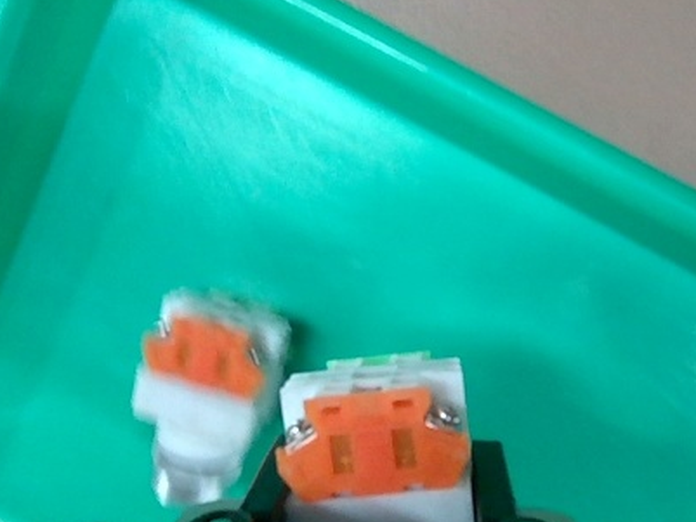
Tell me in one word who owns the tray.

Unknown

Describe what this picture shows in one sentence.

A dark gripper at the bottom edge holds a white and orange part with metal contacts over a green tray, where a similar, blurrier part sits to the left.

From this vantage point, how far off is the spot at pixel column 313, row 113 (inches)? Write numbers in words.

eight inches

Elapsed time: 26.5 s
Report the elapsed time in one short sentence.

The elapsed time is 26.5 s.

Along the viewing direction, how far away is the tray floor @ column 599, row 292 (inches)? Write numbers in words.

eight inches

Compute the depth of the spot at pixel column 413, row 465 in camera coordinates. Give it in inches. Write numbers in words.

five inches

How far away from the viewer does the spot at pixel column 650, row 455 sit (inches)? Write numbers in words.

eight inches

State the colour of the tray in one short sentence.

The tray is green.

